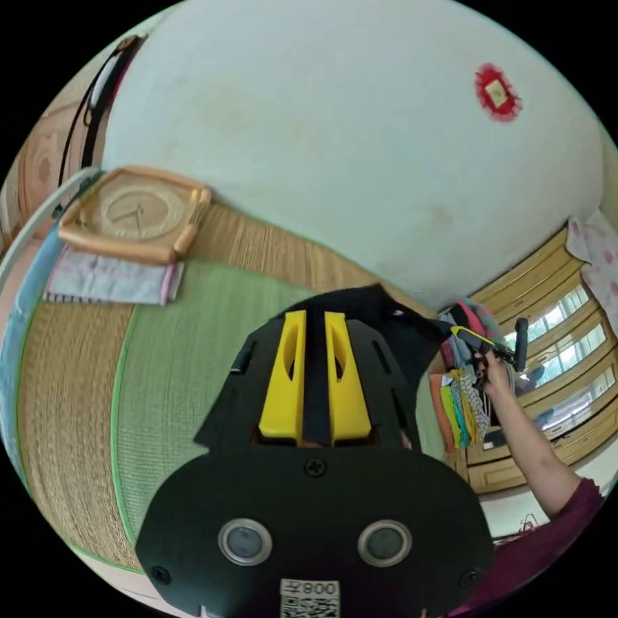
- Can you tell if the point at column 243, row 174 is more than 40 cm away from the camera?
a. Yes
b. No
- a.
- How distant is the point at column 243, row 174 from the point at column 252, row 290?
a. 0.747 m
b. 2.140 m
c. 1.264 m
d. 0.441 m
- d.
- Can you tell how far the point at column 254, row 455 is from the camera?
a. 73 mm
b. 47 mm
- b.
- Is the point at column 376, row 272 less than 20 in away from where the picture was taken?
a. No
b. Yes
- a.
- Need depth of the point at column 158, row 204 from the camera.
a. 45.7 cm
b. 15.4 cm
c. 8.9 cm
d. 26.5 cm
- a.
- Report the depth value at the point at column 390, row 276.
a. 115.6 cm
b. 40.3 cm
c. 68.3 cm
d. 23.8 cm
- a.
